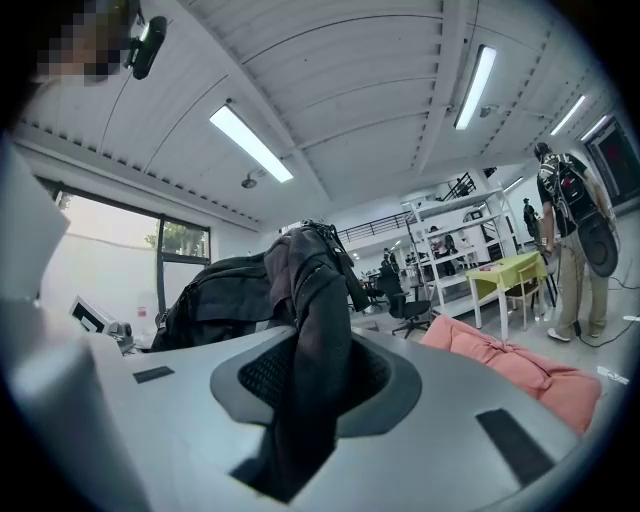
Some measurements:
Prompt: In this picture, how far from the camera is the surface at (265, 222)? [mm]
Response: Around 3557 mm.

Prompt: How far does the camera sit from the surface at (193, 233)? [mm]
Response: Around 2293 mm.

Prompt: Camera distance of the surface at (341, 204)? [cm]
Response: Around 308.1 cm.

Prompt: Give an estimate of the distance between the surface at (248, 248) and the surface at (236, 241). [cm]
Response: Around 34.7 cm.

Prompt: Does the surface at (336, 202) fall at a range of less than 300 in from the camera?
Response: Yes.

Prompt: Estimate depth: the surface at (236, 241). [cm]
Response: Around 289.1 cm.

